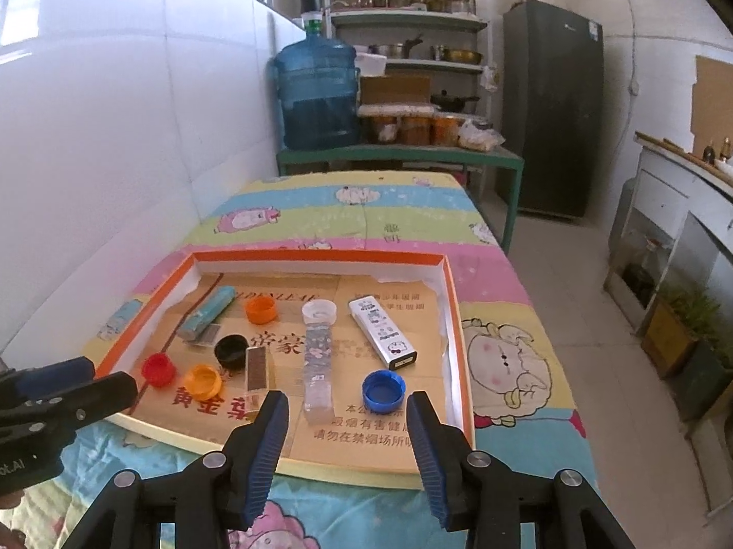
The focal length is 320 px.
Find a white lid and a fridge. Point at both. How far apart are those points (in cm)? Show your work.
White lid: pixel (319, 311), depth ≈ 28.1 cm
Fridge: pixel (533, 114), depth ≈ 134.8 cm
Offset in the image plane ≈ 162.0 cm
Depth offset = 134.8 - 28.1 = 106.7 cm
Straight-line distance = √(offset in the image plane² + depth offset²) = √(162.0² + 106.7²) = 194.0 cm
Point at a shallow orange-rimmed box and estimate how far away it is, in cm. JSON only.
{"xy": [334, 262], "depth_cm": 33.9}
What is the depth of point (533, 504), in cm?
6.2
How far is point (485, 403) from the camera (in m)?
0.216
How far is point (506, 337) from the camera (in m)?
0.265
